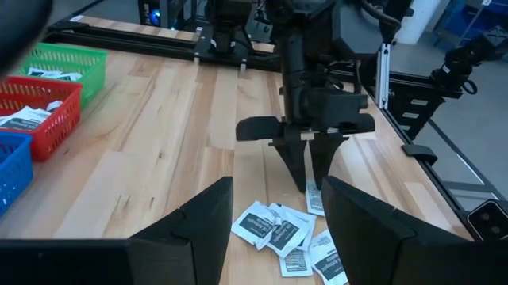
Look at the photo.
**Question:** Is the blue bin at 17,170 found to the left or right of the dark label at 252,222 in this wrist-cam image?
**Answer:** Left

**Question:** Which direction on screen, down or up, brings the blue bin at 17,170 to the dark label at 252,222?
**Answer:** Down

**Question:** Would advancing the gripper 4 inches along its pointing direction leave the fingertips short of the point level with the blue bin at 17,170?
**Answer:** Yep

